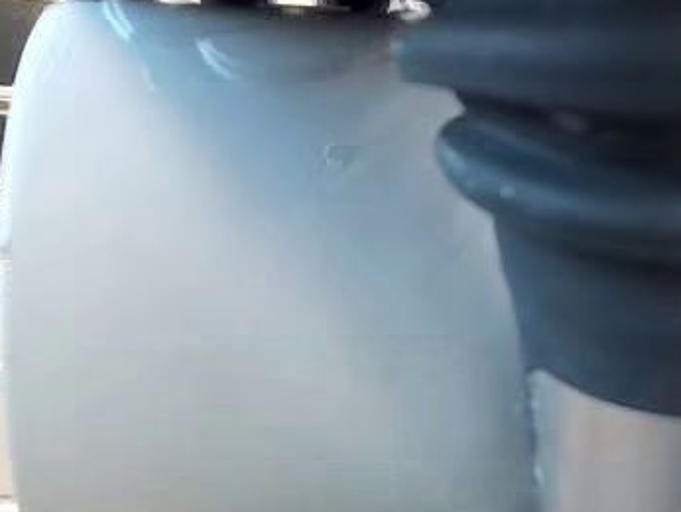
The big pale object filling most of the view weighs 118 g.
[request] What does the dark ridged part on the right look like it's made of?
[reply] It looks like dark rubber or plastic.
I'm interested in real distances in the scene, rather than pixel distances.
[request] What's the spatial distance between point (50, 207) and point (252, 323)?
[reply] The real-world distance between point (50, 207) and point (252, 323) is approximately 3 centimetres.
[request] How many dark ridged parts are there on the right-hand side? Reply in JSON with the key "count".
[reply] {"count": 1}
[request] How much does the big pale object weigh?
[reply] 118 g
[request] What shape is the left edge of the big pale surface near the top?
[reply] Rounded, curving inward
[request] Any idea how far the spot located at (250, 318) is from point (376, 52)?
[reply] The 3D distance between the spot located at (250, 318) and point (376, 52) comes to 4 centimetres.
